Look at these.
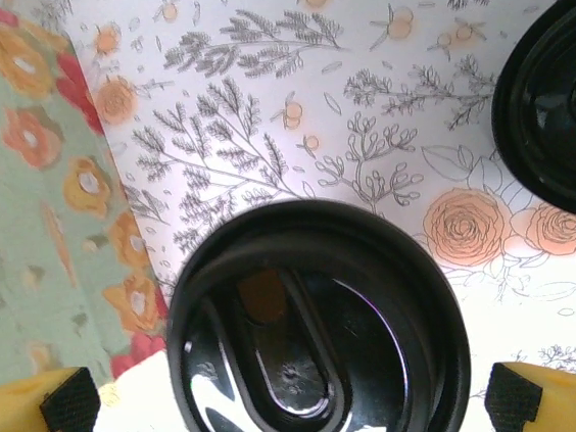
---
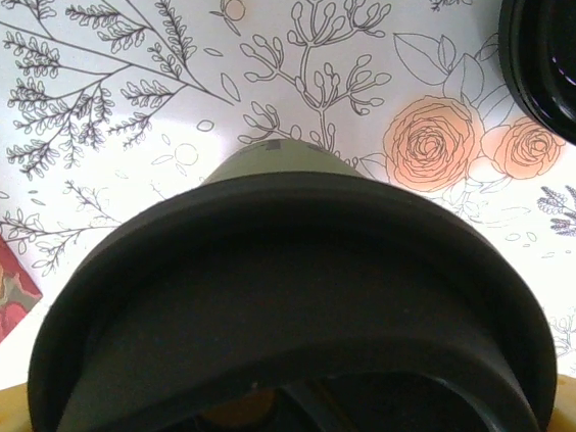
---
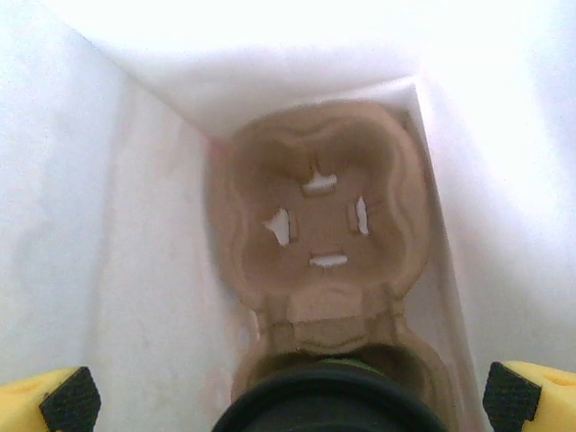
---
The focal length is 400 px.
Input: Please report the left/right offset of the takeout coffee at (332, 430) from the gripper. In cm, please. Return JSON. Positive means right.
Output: {"right_cm": 1.1}
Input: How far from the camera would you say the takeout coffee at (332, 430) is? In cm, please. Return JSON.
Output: {"value_cm": 11.0}
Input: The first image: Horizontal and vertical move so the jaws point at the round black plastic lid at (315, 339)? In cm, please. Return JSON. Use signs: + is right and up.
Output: {"right_cm": 0.6, "up_cm": 0.2}
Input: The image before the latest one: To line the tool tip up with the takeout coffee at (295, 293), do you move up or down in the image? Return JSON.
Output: {"value": "up"}
